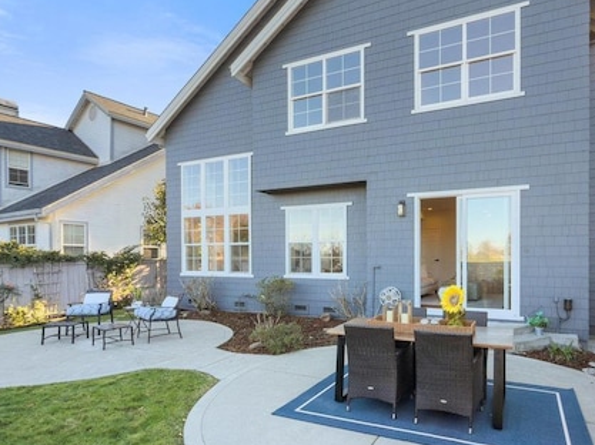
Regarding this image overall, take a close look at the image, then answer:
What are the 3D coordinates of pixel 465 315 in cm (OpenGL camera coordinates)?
(227, -124, -514)

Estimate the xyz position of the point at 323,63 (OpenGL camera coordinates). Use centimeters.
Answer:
(68, 397, -961)

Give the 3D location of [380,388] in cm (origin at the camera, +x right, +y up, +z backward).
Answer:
(95, -184, -443)

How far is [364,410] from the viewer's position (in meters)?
4.70

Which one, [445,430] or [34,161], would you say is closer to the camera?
[445,430]

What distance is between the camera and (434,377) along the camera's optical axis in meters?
4.05

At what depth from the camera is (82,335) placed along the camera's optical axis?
1005 cm

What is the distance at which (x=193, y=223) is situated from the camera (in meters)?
12.9

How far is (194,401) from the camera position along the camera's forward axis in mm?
5367

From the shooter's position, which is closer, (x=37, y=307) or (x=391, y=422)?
(x=391, y=422)

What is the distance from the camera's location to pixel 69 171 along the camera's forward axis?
20.0 m

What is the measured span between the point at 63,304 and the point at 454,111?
12696mm

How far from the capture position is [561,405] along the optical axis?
176 inches

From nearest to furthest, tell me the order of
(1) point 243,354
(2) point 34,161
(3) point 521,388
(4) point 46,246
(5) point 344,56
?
(3) point 521,388
(1) point 243,354
(5) point 344,56
(4) point 46,246
(2) point 34,161

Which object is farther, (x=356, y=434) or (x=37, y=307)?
(x=37, y=307)

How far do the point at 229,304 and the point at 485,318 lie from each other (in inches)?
320

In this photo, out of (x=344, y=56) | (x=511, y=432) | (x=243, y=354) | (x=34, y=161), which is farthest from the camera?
(x=34, y=161)

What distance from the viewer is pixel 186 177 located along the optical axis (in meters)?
13.0

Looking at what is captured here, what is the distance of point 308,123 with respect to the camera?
9918 millimetres

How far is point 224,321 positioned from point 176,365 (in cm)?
369

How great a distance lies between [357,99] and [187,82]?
19.0 feet

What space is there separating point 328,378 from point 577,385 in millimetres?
3385

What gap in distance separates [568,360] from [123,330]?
9287 mm
